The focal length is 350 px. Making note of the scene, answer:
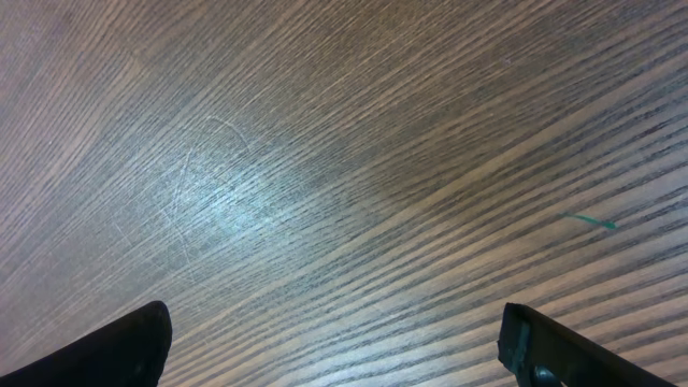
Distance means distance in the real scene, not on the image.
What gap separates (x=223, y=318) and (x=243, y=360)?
2.7 cm

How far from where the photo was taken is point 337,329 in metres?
0.169

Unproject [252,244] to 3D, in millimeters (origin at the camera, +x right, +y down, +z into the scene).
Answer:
(-44, 26, 174)

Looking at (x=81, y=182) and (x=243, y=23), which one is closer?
(x=243, y=23)

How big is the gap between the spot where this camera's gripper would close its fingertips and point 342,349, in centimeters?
8.8

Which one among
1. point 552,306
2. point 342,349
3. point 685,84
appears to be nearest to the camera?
point 685,84

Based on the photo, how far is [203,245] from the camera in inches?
7.26

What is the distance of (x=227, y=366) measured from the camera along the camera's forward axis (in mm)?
201

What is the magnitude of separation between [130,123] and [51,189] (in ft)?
0.279

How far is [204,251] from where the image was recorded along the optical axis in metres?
0.185

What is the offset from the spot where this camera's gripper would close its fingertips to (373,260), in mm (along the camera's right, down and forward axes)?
(15, -5, 60)

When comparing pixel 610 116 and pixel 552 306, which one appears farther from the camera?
pixel 552 306

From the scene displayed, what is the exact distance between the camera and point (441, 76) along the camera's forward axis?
128 millimetres

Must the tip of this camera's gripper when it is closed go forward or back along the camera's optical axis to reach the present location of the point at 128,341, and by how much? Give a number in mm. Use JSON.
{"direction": "back", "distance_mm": 19}

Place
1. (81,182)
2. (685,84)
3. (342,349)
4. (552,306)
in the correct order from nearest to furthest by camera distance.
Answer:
(685,84)
(552,306)
(342,349)
(81,182)

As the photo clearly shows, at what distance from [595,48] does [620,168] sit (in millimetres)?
41

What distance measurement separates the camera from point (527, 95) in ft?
0.395

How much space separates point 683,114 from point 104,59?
242 mm

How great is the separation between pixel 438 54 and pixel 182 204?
143mm

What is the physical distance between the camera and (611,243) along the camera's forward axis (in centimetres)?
12.3

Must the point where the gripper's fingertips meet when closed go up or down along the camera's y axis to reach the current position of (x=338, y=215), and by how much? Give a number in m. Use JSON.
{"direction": "up", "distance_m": 0.025}

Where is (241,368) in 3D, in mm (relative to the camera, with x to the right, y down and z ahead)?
(-56, 100, 197)

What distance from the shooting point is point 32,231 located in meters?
0.231

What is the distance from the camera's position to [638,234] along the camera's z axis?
0.393 ft

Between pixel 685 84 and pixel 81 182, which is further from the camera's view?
pixel 81 182

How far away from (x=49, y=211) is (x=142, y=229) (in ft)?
0.252

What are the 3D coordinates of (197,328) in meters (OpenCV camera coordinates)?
(-0.083, 0.079, 0.201)
